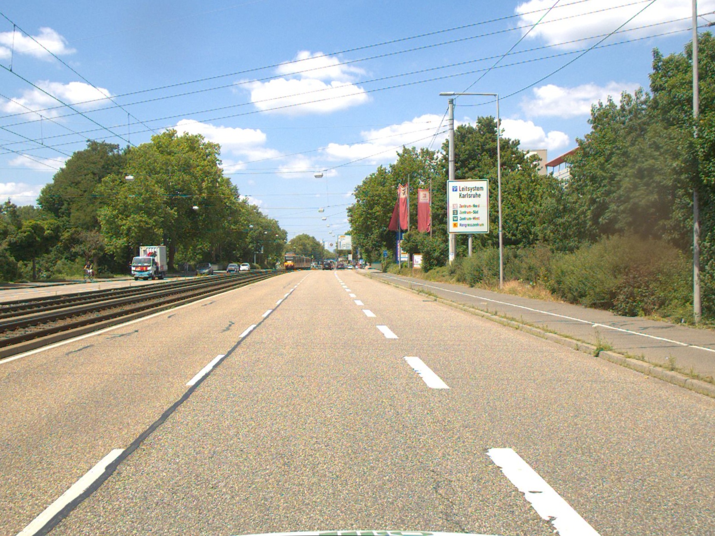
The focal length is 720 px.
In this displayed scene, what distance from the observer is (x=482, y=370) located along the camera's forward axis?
10.1 m

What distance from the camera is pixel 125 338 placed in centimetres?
1369

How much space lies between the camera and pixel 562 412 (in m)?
7.37

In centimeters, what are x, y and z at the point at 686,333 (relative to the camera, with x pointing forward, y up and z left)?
(1353, -116, -609)

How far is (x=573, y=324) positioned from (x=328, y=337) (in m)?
5.67

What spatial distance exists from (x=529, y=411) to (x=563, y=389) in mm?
1504

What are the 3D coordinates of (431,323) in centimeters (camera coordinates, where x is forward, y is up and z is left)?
(1760, -128, -179)

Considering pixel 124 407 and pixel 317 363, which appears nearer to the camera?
pixel 124 407

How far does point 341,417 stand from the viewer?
7.03 m

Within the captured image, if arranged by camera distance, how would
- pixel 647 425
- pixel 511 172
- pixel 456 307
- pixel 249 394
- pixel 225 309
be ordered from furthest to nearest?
pixel 511 172
pixel 456 307
pixel 225 309
pixel 249 394
pixel 647 425

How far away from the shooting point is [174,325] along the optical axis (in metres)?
16.5

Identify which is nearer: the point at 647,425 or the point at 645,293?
the point at 647,425

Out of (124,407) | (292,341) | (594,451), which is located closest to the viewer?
(594,451)

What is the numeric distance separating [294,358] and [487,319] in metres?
9.16

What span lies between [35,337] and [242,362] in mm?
6574

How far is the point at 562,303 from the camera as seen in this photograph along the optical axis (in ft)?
72.1

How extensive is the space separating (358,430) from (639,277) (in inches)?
552

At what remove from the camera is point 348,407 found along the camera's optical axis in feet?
24.5

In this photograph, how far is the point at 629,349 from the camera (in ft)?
38.4

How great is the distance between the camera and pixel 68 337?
1369cm

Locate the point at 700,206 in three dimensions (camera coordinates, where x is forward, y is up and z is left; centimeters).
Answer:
(1562, 125, -733)

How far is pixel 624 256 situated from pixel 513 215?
31.2 metres

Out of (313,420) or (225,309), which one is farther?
(225,309)
